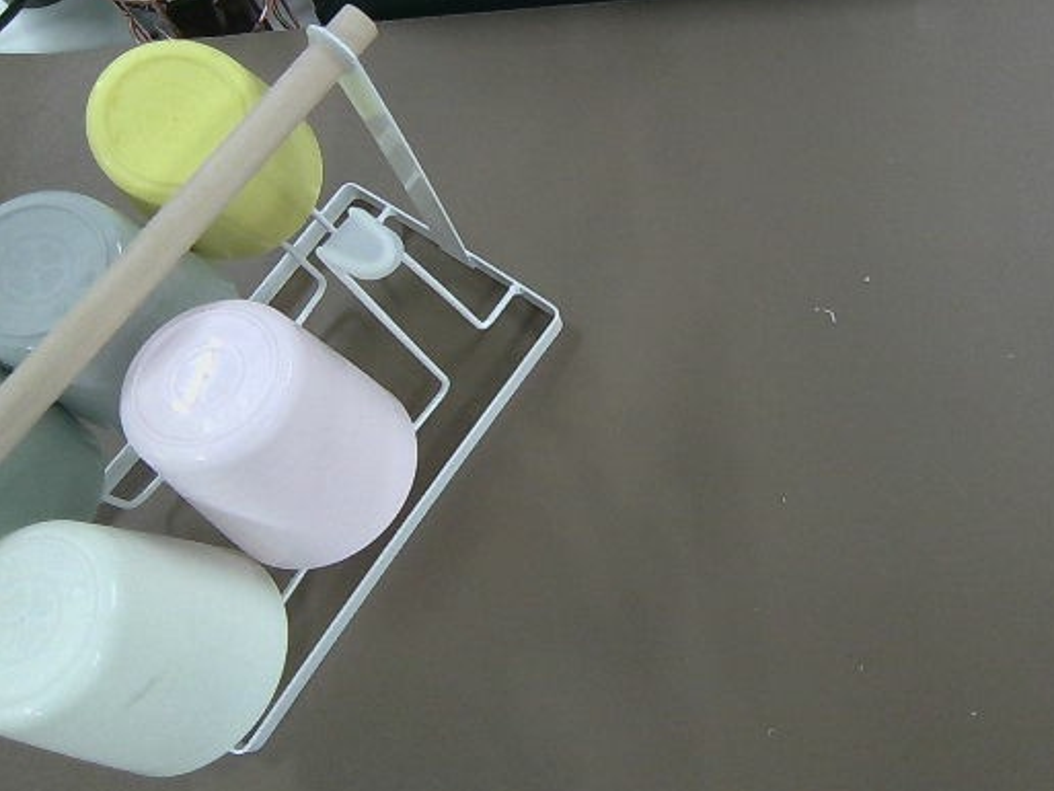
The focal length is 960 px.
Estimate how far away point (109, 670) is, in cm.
26.0
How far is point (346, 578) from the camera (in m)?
0.42
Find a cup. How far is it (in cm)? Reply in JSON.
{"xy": [288, 446], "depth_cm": 28.6}
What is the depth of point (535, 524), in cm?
42.3
